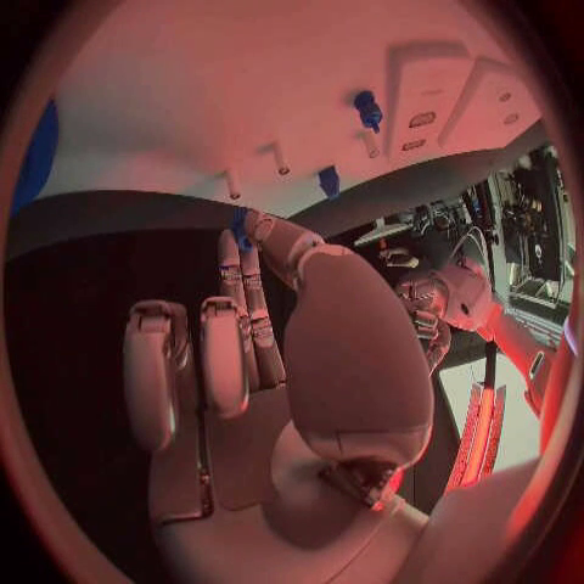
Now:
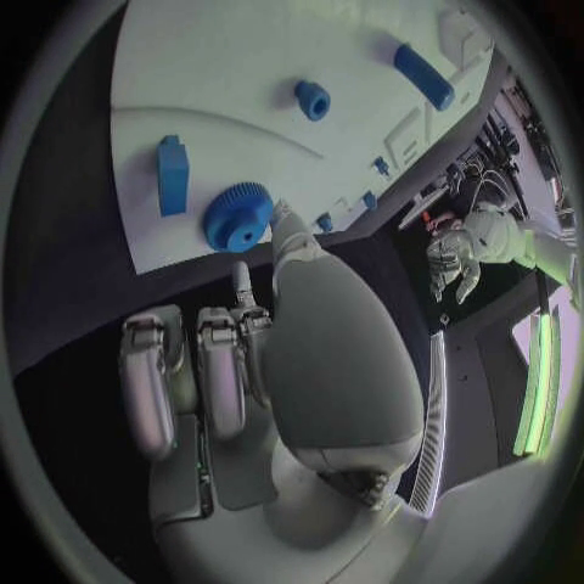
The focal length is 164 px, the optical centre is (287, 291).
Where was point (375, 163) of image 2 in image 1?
[358, 100]
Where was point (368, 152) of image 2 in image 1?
[349, 50]
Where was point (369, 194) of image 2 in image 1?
[331, 169]
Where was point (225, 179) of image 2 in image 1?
out of view
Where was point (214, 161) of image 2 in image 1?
out of view
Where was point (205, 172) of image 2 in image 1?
out of view
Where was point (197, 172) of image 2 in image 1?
out of view
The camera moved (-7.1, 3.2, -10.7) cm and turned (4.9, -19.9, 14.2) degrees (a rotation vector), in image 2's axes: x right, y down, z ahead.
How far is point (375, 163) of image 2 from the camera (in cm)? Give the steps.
In image 1: (358, 100)
Lens distortion: too large to triangulate
Estimated depth: about 17.1 cm
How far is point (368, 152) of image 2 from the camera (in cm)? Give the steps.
In image 1: (349, 50)
Lens distortion: too large to triangulate
Estimated depth: about 14.7 cm
